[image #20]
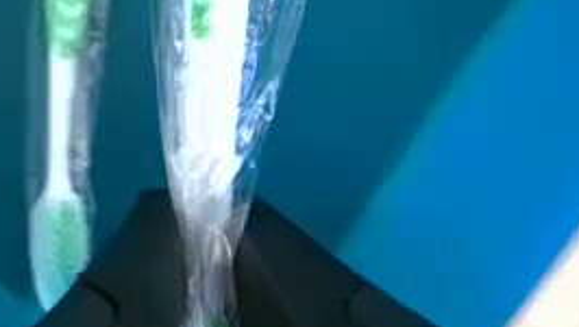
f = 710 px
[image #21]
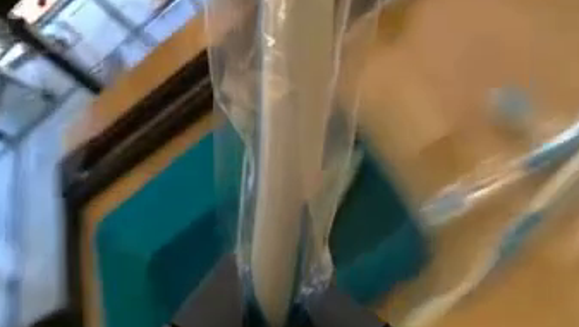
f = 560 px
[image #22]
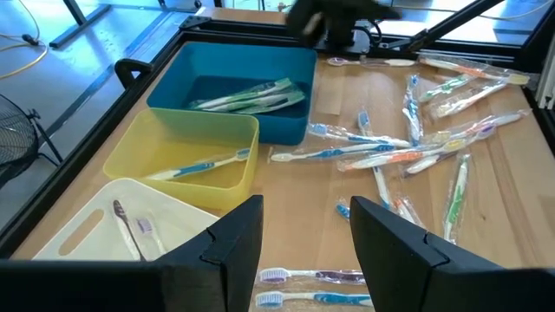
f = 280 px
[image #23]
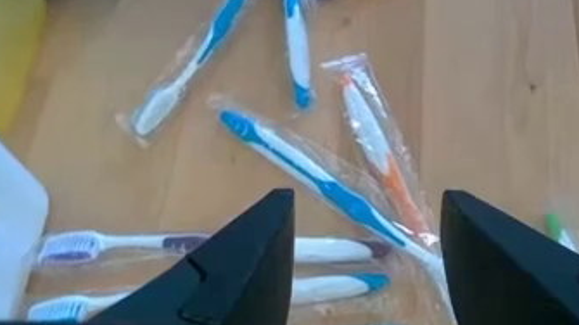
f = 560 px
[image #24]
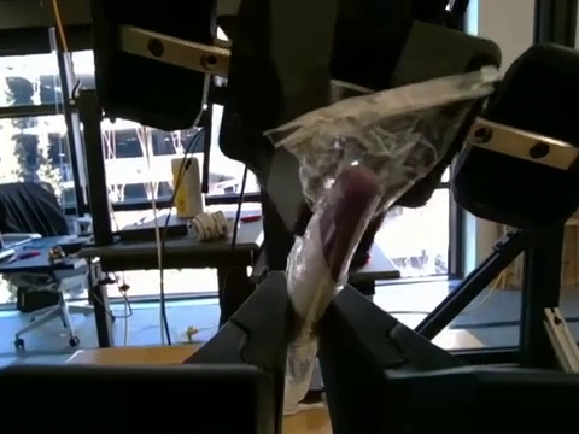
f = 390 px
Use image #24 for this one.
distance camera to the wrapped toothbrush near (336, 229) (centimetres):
8
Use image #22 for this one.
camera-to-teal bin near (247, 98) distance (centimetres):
51
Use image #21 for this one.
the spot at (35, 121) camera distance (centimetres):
272
